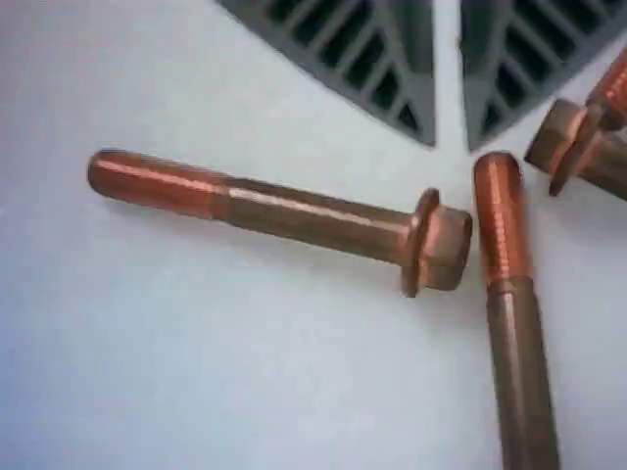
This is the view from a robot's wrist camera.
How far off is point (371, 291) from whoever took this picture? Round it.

Estimated at 20 centimeters.

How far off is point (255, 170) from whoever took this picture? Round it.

Estimated at 18 centimeters.

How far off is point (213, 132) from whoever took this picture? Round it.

Estimated at 17 centimeters.

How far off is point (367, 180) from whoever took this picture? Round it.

Estimated at 18 centimeters.

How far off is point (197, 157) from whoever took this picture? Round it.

Estimated at 18 centimeters.

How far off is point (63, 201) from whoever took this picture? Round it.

Estimated at 18 centimeters.

